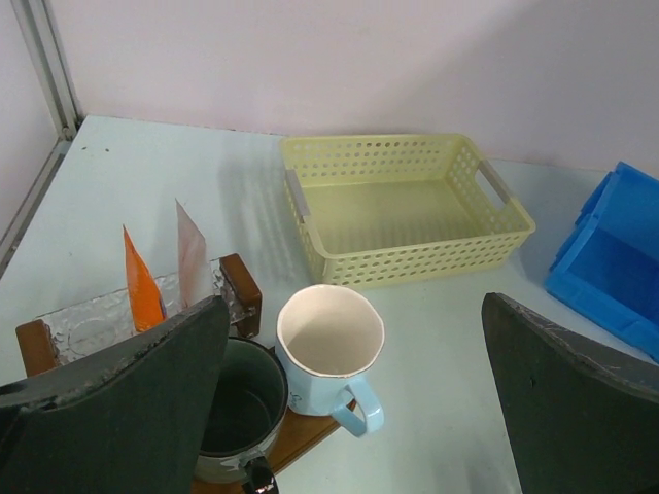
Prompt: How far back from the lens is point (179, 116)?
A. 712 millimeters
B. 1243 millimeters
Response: A

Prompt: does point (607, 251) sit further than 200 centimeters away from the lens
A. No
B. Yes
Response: A

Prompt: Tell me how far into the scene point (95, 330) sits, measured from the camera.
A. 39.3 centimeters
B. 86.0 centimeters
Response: A

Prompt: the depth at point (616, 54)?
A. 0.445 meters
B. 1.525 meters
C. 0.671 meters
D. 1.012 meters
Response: C

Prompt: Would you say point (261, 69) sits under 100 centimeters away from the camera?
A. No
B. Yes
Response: B

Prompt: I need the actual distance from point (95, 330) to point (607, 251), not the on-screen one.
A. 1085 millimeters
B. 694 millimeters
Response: B

